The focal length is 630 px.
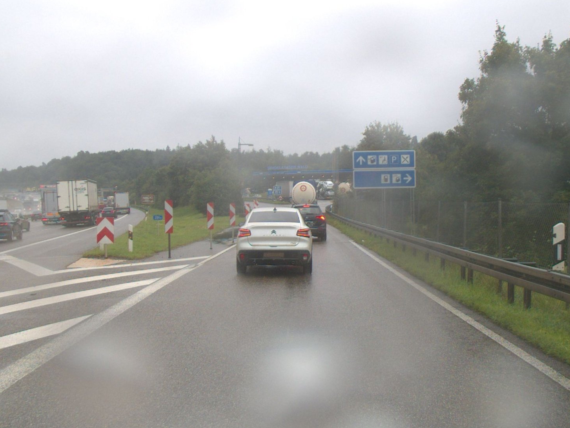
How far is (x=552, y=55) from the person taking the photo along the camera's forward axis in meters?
20.0

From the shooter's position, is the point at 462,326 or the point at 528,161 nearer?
the point at 462,326

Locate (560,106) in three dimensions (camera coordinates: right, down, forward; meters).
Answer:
(7.98, -2.96, 18.19)

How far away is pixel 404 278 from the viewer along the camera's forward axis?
46.2ft

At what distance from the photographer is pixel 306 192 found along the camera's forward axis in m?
54.3

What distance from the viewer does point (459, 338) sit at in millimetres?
7478

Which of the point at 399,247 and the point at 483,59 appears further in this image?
the point at 399,247

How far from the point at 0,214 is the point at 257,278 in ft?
68.4

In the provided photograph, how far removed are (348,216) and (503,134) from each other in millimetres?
23508

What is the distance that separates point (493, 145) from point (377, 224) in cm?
1178

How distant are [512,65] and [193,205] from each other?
1064cm

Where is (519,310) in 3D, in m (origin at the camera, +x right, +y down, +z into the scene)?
(3.24, 1.27, 8.74)

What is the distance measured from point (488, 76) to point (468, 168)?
10.5 ft

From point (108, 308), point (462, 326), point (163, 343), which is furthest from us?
point (108, 308)

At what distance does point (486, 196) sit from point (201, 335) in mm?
13473

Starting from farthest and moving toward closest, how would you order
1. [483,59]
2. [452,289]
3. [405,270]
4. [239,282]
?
[483,59] > [405,270] > [239,282] > [452,289]

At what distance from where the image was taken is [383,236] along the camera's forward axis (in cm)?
2725

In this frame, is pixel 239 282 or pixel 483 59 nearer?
pixel 239 282

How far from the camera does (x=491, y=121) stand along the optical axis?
21172 millimetres

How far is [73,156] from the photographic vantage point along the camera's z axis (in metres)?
18.6

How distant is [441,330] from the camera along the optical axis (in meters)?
7.96

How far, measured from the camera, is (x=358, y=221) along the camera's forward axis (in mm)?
37255

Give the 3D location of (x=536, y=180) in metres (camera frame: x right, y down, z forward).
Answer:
(7.35, -0.94, 18.38)
